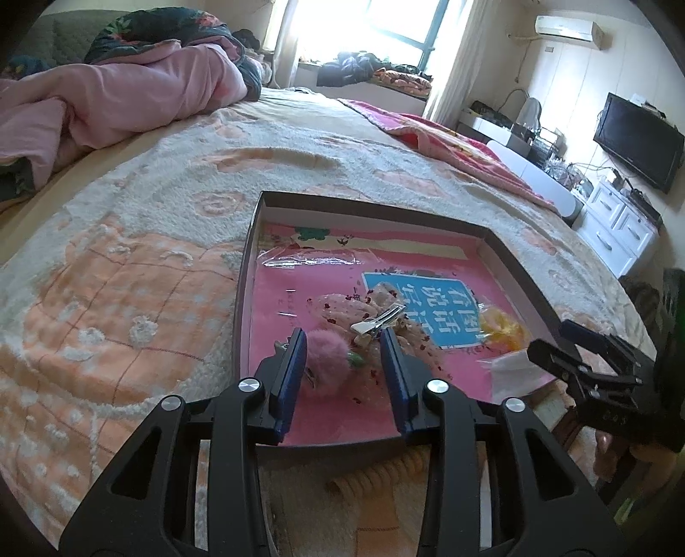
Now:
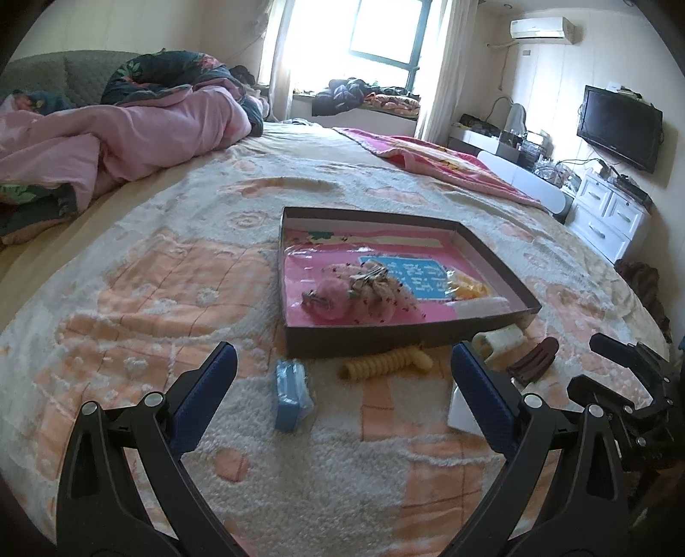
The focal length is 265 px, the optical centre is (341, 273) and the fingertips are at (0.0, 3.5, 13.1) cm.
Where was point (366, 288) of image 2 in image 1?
[375, 346]
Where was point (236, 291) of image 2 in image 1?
[180, 327]
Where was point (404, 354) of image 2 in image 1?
[423, 458]
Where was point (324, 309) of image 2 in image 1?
[308, 386]
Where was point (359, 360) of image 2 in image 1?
[355, 474]
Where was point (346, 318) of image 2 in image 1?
[341, 395]
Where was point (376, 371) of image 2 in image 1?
[380, 485]
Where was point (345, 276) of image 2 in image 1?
[343, 321]
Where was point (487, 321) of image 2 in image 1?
[532, 395]
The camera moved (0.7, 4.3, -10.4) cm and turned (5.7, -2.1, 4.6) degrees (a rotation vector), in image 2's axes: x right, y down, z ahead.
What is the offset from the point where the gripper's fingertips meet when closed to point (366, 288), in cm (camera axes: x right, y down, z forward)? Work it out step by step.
Same point in image 1: (375, 346)
Lens distortion: small
Without the rotation = (375, 346) rotated by (-5.7, 2.1, -4.6) degrees = (393, 372)
Shift in y = 372 - 288 = 84 px
Pixels from centre = 372 - 273 = 99 px
Depth = (focal length * move down - pixels from centre * move ahead) / shift = (265 * 4.3 - 99 * (-10.4)) / 84 = (1139.5 - (-1029.6)) / 84 = 2169.1 / 84 = 25.8 cm
Right of the camera = (x - centre x) * depth / focal length = (366 - 341) * 25.8 / 265 = 2.4 cm
Down from the camera = (y - centre y) * depth / focal length = (288 - 273) * 25.8 / 265 = 1.5 cm
From the fingertips = (right, down, depth) - fingertips = (2.4, 1.5, 25.8) - (0.0, 3.5, 13.1) = (2.4, -2.0, 12.7) cm
Would closing now pinch that exact spot? no
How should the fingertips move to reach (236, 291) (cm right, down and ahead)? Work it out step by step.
Same point in image 1: (180, 327)
Lens distortion: too large to triangulate
Depth by eye ≈ 26.0 cm
Right of the camera ≈ -11.0 cm
Down from the camera ≈ 1.9 cm
From the fingertips = (right, down, depth) - fingertips = (-11.0, 1.9, 26.0) - (0.0, 3.5, 13.1) = (-11.0, -1.6, 12.9) cm
Would closing now pinch that exact spot? no
